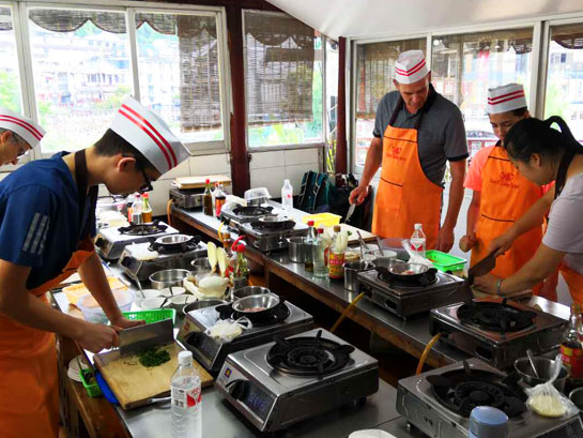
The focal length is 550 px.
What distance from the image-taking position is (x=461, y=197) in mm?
3296

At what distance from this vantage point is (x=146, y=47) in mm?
5132

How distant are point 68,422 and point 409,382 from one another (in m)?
1.81

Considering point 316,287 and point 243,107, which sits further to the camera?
point 243,107

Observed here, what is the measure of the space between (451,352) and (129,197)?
358 cm

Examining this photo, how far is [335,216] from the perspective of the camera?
3.72m

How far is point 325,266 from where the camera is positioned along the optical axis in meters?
2.72

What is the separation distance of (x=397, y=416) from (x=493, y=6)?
133 inches

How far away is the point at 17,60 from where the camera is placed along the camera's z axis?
15.2ft

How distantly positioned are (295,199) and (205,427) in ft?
15.1

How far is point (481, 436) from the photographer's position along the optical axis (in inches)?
45.8

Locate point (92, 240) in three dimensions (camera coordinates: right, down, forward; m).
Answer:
(-0.71, 0.08, 1.98)

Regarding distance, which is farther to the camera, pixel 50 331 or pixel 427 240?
pixel 427 240

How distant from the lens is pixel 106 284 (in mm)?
2088

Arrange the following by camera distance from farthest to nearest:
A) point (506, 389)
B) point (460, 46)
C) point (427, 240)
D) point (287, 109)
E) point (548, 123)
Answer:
1. point (287, 109)
2. point (460, 46)
3. point (427, 240)
4. point (548, 123)
5. point (506, 389)

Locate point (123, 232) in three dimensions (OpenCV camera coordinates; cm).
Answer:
(-103, 9, 340)

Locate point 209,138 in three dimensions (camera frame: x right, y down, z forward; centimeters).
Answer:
(-83, -81, 555)

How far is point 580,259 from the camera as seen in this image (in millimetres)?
2114

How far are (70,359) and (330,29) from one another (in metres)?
4.31

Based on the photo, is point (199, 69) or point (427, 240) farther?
point (199, 69)

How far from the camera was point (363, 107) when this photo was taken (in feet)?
19.3

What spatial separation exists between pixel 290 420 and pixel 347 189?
174 inches

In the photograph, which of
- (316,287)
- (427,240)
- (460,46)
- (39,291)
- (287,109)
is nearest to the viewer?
(39,291)
